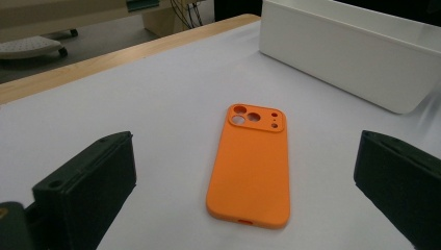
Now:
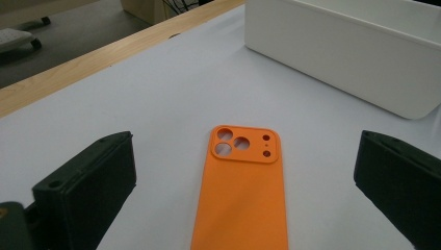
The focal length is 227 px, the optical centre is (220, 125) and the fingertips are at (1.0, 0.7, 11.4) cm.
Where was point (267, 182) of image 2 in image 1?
[274, 145]
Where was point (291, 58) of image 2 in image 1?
[299, 61]
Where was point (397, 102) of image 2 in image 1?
[388, 99]
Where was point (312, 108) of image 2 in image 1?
[315, 100]
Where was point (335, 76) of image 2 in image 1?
[336, 76]
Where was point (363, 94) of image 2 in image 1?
[360, 92]
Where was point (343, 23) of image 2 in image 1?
[344, 30]
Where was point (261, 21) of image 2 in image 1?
[275, 29]
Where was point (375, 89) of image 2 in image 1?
[370, 87]
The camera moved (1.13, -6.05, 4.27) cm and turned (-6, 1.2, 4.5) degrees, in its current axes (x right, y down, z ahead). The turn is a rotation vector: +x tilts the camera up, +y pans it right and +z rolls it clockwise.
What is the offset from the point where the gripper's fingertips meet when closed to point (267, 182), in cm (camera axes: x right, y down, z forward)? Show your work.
Same point in image 1: (274, 145)
Lens distortion: small
With the camera's turn undone = (274, 145) rotated by (6, -1.2, -4.5) degrees = (269, 117)
Parallax in y = 117 − 182 = -65 px
Pixels from centre = 117 − 125 = -8 px
Depth = (focal length × move down − pixels from centre × move ahead) / parallax = (227 × (-6.05) − (-8) × 4.27) / (-65) = (-1373.35 − (-34.16)) / (-65) = -1339.19 / (-65) = 20.6 cm
Right of the camera = (x − centre x) × depth / focal length = (267 − 220) × 20.6 / 227 = 4.3 cm
Down from the camera = (y − centre y) × depth / focal length = (182 − 125) × 20.6 / 227 = 5.2 cm
From the fingertips = (right, down, depth) − fingertips = (4.3, 5.2, 20.6) − (1.0, 0.7, 11.4) = (3.3, 4.5, 9.2) cm
If I closed now, would that point be between the fingertips? no
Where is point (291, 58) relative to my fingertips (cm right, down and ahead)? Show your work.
Same point in image 1: (299, 61)
Lens distortion: small
With the camera's turn undone = (299, 61) rotated by (6, -1.2, -4.5) degrees = (290, 29)
Parallax in y = 29 − 58 = -29 px
Pixels from centre = 29 − 125 = -96 px
Depth = (focal length × move down − pixels from centre × move ahead) / parallax = (227 × (-6.05) − (-96) × 4.27) / (-29) = (-1373.35 − (-409.92)) / (-29) = -963.43 / (-29) = 33.2 cm
Right of the camera = (x − centre x) × depth / focal length = (291 − 220) × 33.2 / 227 = 10.4 cm
Down from the camera = (y − centre y) × depth / focal length = (58 − 125) × 33.2 / 227 = -9.8 cm
From the fingertips = (right, down, depth) − fingertips = (10.4, -9.8, 33.2) − (1.0, 0.7, 11.4) = (9.4, -10.5, 21.8) cm
If I closed now, would that point be between the fingertips? no
